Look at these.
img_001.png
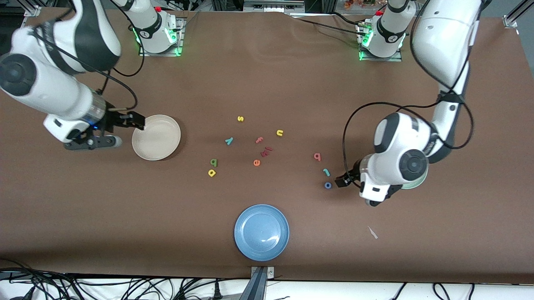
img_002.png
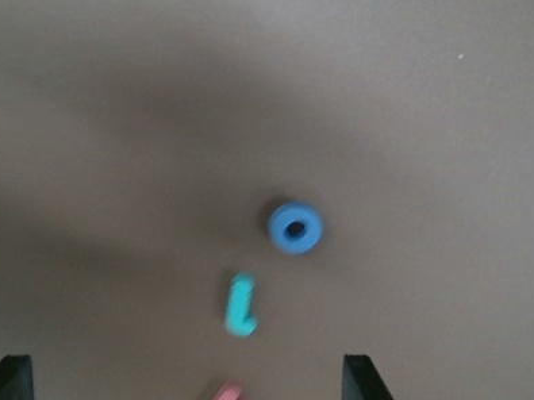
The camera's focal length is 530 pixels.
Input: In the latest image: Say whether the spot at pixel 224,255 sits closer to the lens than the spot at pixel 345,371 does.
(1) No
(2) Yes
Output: 1
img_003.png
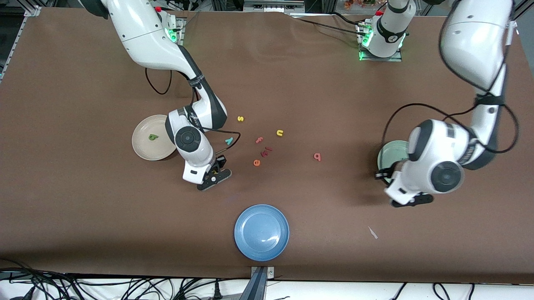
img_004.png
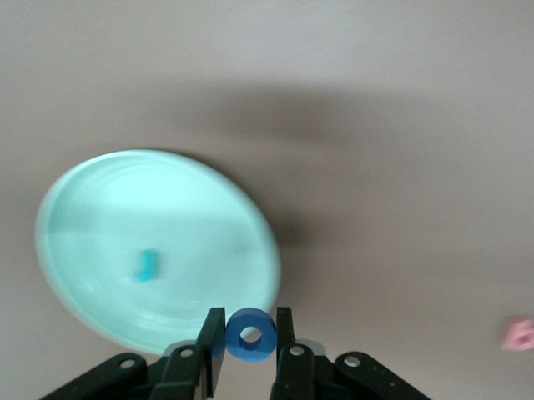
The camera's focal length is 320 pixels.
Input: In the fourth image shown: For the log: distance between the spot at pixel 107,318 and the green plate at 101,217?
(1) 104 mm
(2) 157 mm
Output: 1
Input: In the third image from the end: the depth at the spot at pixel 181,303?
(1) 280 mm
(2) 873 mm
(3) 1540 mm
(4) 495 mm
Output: 1
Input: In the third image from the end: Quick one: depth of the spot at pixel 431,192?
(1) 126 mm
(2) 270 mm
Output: 2
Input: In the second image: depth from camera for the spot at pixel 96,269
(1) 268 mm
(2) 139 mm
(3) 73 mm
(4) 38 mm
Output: 1
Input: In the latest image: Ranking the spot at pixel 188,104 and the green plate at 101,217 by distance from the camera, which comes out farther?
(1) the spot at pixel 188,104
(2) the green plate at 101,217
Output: 2
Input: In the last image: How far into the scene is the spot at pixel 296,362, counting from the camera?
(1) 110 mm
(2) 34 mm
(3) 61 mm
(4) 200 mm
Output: 1
